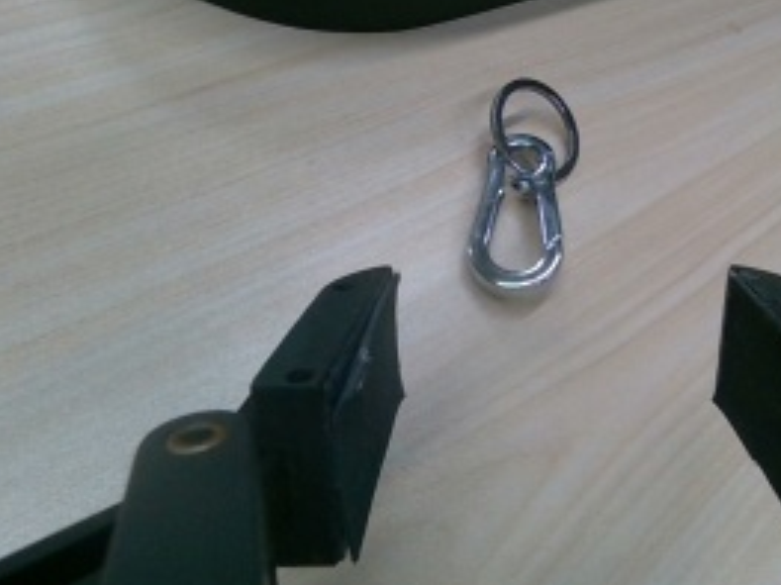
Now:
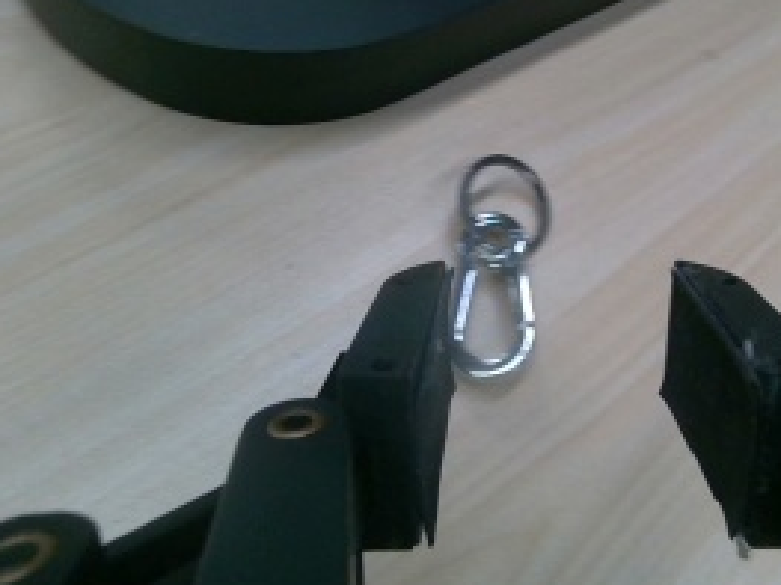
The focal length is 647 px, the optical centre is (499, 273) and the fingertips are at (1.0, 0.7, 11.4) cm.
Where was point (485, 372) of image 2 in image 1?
[512, 283]
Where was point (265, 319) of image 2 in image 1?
[281, 211]
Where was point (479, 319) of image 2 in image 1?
[504, 235]
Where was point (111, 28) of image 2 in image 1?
out of view
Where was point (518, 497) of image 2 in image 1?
[538, 416]
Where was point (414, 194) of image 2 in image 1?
[443, 112]
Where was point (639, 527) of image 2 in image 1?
[662, 458]
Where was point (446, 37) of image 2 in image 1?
out of view
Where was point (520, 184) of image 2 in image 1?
[551, 114]
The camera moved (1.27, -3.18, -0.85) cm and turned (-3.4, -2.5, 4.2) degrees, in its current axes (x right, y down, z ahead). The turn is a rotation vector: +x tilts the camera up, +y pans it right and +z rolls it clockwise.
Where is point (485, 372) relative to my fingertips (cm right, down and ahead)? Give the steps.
Same point in image 1: (512, 283)
Lens distortion: small
Corrected for the turn = (512, 283) rotated by (3.4, 2.5, -4.2) degrees = (540, 243)
Disparity in y = 243 - 372 = -129 px
Pixels from centre = 243 - 273 = -30 px
Depth = (focal length · move down - pixels from centre · move ahead) / disparity = (647 · (-3.18) - (-30) · (-0.85)) / (-129) = (-2057.46 - 25.5) / (-129) = -2082.96 / (-129) = 16.1 cm
Right of the camera = (x - centre x) · depth / focal length = (485 - 499) · 16.1 / 647 = -0.3 cm
Down from the camera = (y - centre y) · depth / focal length = (372 - 273) · 16.1 / 647 = 2.5 cm
Offset = (right, down, depth) - fingertips = (-0.3, 2.5, 16.1) - (1.0, 0.7, 11.4) = (-1.3, 1.8, 4.7) cm
Is that point where the fingertips would close? no
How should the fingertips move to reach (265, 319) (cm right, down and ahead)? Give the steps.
Same point in image 1: (281, 211)
Lens distortion: small
Corrected for the turn = (281, 211) rotated by (3.4, 2.5, -4.2) degrees = (305, 188)
Disparity in y = 188 - 319 = -131 px
Pixels from centre = 188 - 273 = -85 px
Depth = (focal length · move down - pixels from centre · move ahead) / disparity = (647 · (-3.18) - (-85) · (-0.85)) / (-131) = (-2057.46 - 72.25) / (-131) = -2129.71 / (-131) = 16.3 cm
Right of the camera = (x - centre x) · depth / focal length = (265 - 499) · 16.3 / 647 = -5.9 cm
Down from the camera = (y - centre y) · depth / focal length = (319 - 273) · 16.3 / 647 = 1.2 cm
Offset = (right, down, depth) - fingertips = (-5.9, 1.2, 16.3) - (1.0, 0.7, 11.4) = (-6.9, 0.5, 4.9) cm
Is that point where the fingertips would close? no
